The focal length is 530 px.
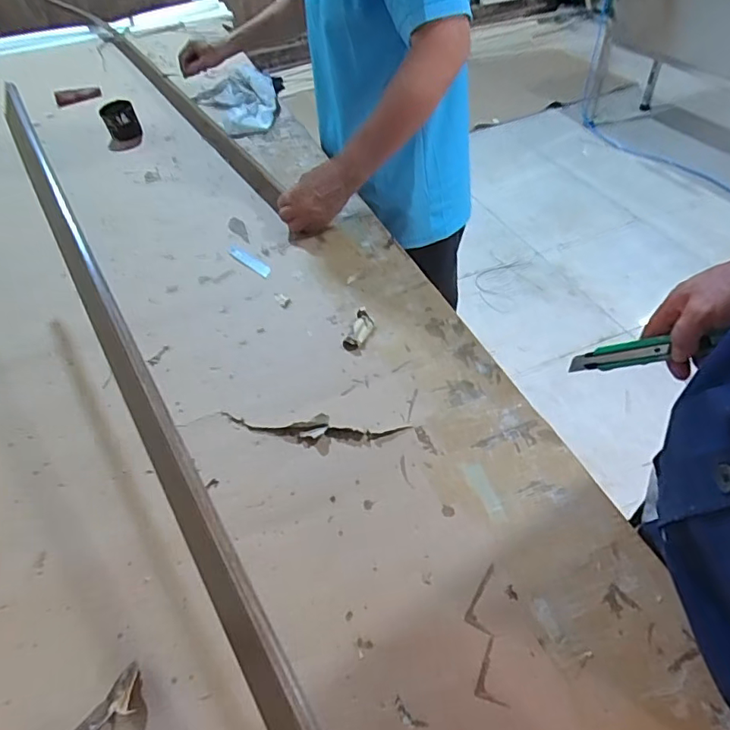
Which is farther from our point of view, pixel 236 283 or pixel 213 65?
pixel 213 65

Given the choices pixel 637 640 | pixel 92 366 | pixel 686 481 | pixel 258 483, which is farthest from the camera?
pixel 92 366

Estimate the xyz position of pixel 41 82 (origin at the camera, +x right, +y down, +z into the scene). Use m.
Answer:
(-0.769, -0.672, 1.258)

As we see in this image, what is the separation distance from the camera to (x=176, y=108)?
1128 millimetres

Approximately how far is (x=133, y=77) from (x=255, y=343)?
3.385 feet

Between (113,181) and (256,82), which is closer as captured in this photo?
(113,181)

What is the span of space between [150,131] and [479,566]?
1.035m

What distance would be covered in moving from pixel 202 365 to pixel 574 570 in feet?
1.444

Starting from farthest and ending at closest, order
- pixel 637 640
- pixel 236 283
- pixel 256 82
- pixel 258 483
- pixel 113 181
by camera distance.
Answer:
pixel 256 82 → pixel 113 181 → pixel 236 283 → pixel 258 483 → pixel 637 640

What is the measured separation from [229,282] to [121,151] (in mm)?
525

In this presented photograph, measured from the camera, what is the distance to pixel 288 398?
0.577 metres

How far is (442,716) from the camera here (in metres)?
0.372

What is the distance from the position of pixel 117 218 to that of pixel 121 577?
59.7cm

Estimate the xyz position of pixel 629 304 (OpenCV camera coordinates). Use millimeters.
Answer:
(918, -210, 1847)

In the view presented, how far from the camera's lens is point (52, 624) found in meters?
0.434

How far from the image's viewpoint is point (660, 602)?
1.341ft

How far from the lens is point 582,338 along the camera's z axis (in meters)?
1.745

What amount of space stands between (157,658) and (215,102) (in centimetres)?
111.3

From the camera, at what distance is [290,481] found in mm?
510

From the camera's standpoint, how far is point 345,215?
31.45 inches

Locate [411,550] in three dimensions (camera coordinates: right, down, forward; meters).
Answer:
(0.040, 0.158, 0.454)

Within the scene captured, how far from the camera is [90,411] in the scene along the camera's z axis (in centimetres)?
58.8

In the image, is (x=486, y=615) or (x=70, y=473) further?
(x=70, y=473)
